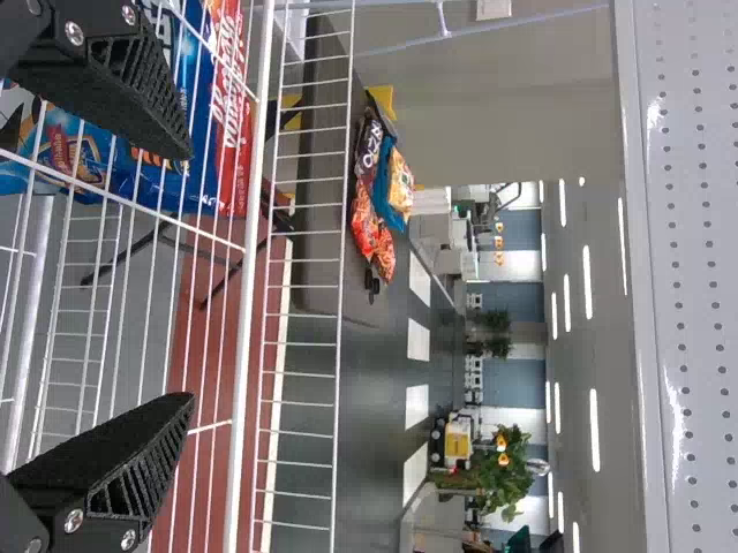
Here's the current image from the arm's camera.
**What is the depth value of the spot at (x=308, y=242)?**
1089 millimetres

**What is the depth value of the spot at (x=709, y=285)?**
328 millimetres

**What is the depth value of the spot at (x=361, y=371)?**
4006 millimetres

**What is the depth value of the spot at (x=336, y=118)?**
1231 millimetres

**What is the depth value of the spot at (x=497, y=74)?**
1554 millimetres

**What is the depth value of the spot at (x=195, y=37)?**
410 millimetres

